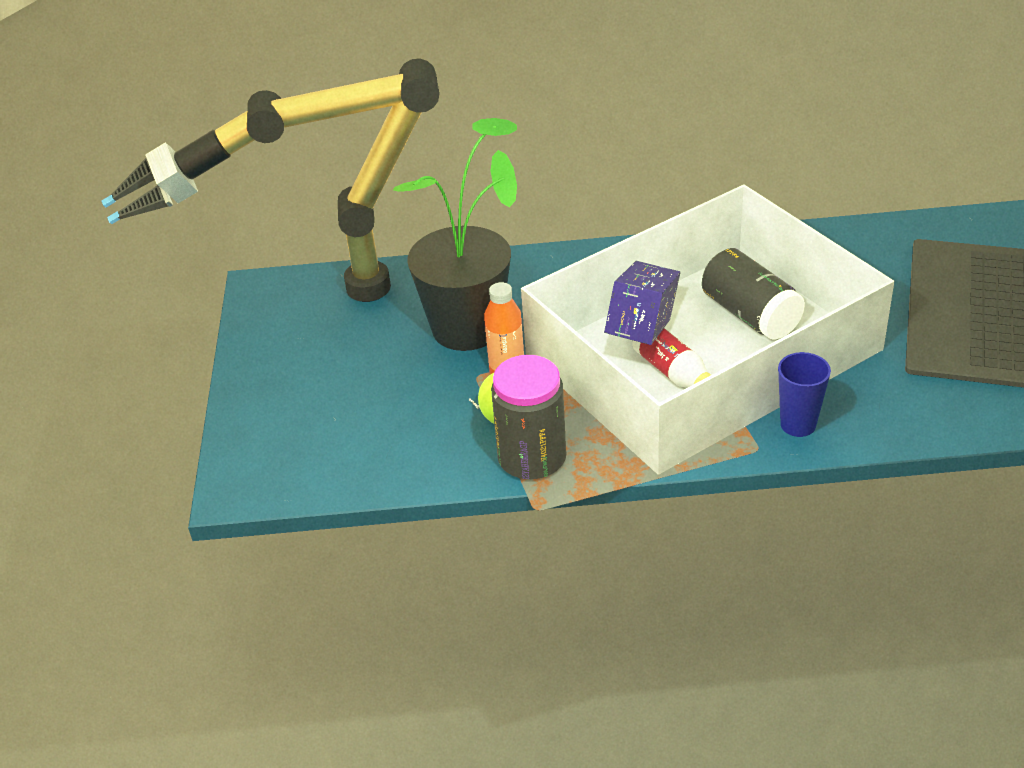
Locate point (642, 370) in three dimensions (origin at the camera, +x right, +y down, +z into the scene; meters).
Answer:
(0.181, -0.019, 1.863)

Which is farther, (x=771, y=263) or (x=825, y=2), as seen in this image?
(x=825, y=2)

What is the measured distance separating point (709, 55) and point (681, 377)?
2381 millimetres

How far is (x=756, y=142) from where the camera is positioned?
11.756 feet

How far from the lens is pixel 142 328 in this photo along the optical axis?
3.147 m

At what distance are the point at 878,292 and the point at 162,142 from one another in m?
2.539

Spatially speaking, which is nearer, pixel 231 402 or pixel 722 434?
pixel 722 434

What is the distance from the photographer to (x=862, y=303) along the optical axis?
5.821 ft

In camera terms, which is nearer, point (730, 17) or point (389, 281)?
point (389, 281)

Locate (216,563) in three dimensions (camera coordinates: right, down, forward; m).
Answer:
(-0.570, 0.346, 2.585)

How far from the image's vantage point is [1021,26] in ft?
13.011

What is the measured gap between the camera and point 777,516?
8.485ft

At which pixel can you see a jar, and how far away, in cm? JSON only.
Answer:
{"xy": [529, 416], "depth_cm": 164.3}

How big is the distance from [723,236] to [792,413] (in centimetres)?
39.2

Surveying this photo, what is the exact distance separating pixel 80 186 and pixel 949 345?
255.6cm

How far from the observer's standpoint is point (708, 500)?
2.629m

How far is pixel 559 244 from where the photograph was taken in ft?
6.898

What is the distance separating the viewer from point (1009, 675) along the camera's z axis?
2.285m

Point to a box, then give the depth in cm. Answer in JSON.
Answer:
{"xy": [642, 302], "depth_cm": 175.6}
